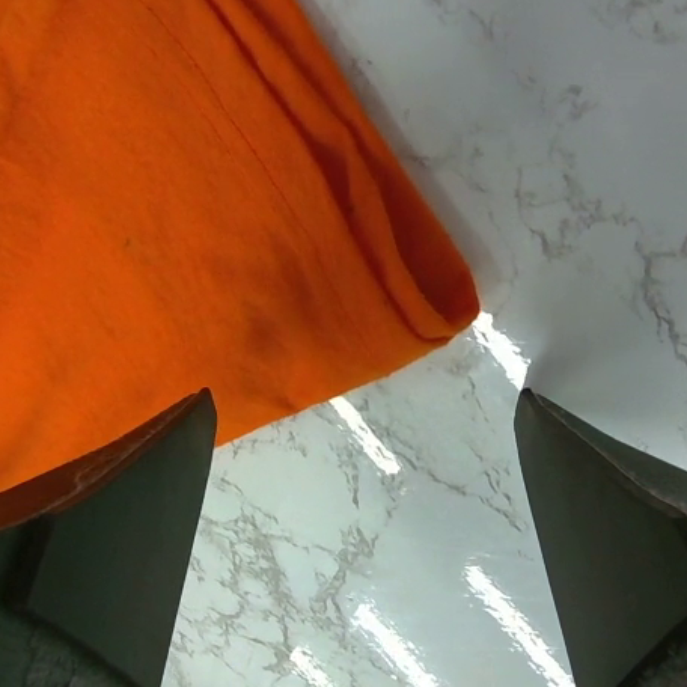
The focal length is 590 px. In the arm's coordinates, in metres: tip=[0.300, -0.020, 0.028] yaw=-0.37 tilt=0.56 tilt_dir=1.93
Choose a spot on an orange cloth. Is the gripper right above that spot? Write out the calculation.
Orange cloth: at (154, 205)
Where the gripper would land: (383, 381)
Error right in the picture ~ -0.071 m
Error up in the picture ~ 0.042 m
Picture right, in the arm's axes = (cos(yaw), sin(yaw)) = (cos(-0.37), sin(-0.37)) = (0.932, -0.362)
Picture up, in the arm's axes = (-sin(yaw), cos(yaw)) = (0.362, 0.932)
Move = error right * picture right + error up * picture up = -0.071 * (0.932, -0.362) + 0.042 * (0.362, 0.932) = (-0.051, 0.065) m
Goal = tip + move = (0.300, -0.020) + (-0.051, 0.065) = (0.249, 0.045) m
Length of the move = sqrt((-0.051)**2 + 0.065**2) = 0.083 m
Lined up (within 0.02 m)? 0.083 >= 0.02, so no
